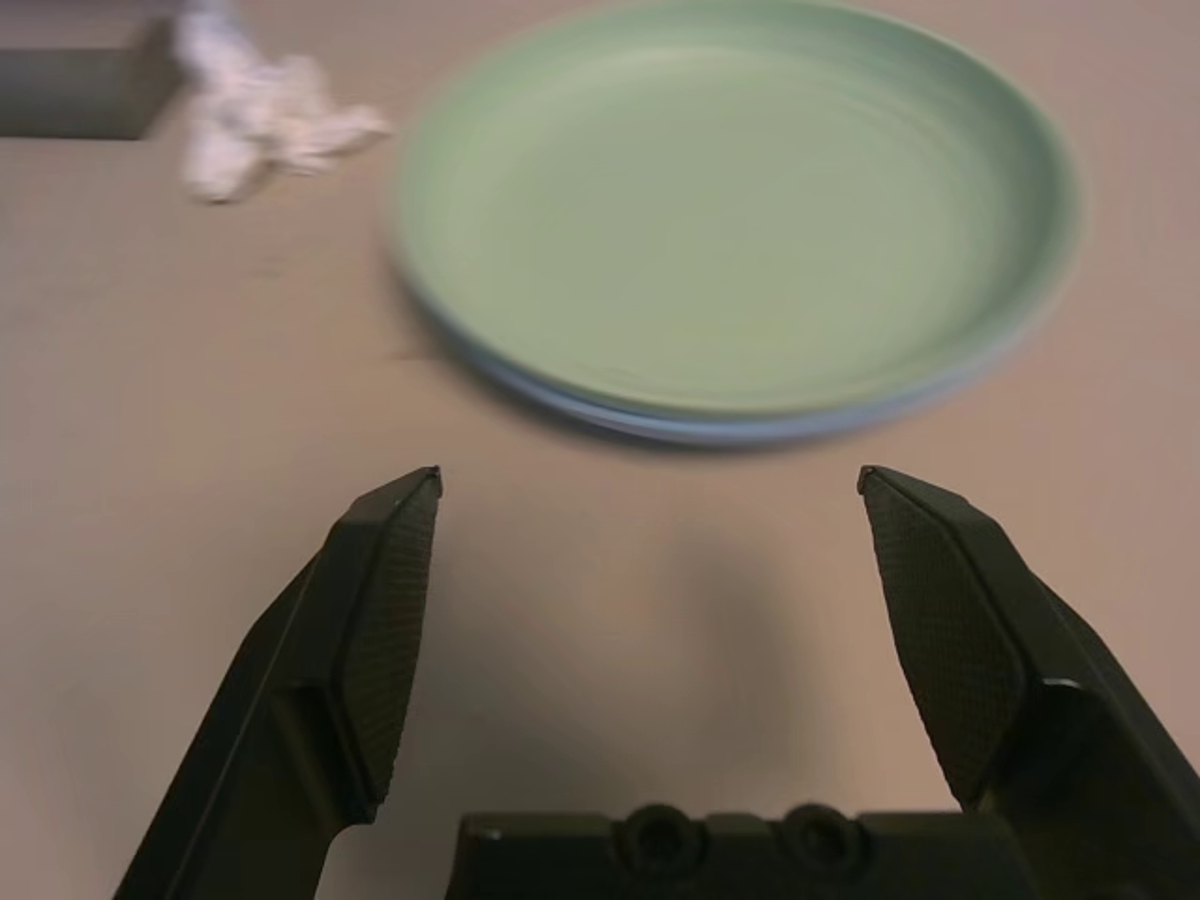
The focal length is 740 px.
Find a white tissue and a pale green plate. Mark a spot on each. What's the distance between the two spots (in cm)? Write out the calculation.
White tissue: at (265, 113), depth ~ 28.0 cm
Pale green plate: at (694, 207), depth ~ 24.0 cm
Difference across the image ~ 16.6 cm
Depth difference = 28.0 - 24.0 = 4.0 cm
Total distance = sqrt(difference across the image**2 + depth difference**2) = sqrt(16.6**2 + 4.0**2) = 17.1 cm
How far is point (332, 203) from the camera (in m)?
0.270
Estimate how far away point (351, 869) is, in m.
0.155
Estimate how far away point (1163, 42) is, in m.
0.265
